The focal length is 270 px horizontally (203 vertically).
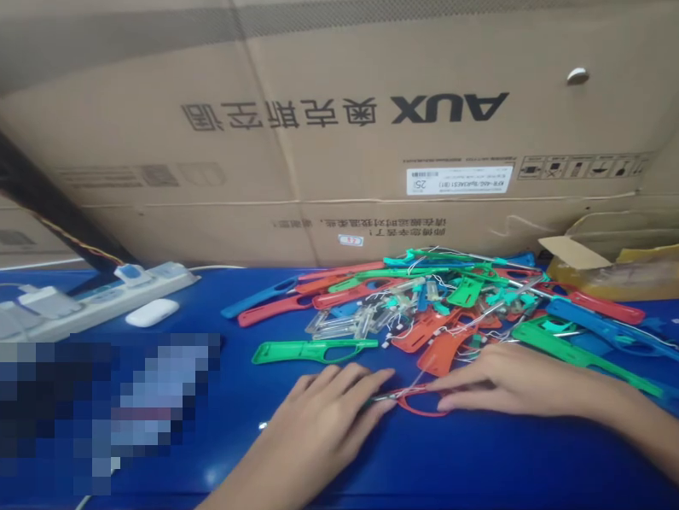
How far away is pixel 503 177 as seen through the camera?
35.1 centimetres

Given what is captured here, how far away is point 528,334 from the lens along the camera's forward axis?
29.9 cm

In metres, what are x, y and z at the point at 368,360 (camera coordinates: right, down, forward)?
(0.037, 0.173, 0.331)

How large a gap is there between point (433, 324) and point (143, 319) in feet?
1.38

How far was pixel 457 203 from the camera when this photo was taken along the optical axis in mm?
396

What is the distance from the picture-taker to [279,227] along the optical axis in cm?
49.6

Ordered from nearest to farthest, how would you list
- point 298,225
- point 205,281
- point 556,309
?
point 556,309, point 298,225, point 205,281

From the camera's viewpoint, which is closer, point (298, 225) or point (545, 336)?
point (545, 336)

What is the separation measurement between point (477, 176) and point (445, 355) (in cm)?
31.6

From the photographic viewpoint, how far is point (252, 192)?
0.46 meters

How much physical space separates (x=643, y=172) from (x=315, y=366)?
0.55 metres

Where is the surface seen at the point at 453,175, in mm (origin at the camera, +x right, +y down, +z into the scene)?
(160, -147, 365)

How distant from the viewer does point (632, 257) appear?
0.28m

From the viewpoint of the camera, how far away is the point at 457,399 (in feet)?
0.76

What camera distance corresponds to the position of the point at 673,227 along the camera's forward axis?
0.35 metres

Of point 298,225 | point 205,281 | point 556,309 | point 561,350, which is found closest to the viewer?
point 561,350

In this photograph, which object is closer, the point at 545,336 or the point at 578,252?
the point at 545,336

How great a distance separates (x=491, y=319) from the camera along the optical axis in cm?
34.6

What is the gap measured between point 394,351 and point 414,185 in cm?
30.1

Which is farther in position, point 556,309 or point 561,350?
point 556,309

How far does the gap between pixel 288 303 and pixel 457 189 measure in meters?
0.34

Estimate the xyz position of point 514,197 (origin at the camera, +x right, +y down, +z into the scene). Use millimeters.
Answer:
(259, -114, 369)

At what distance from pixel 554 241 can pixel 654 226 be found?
0.18 m
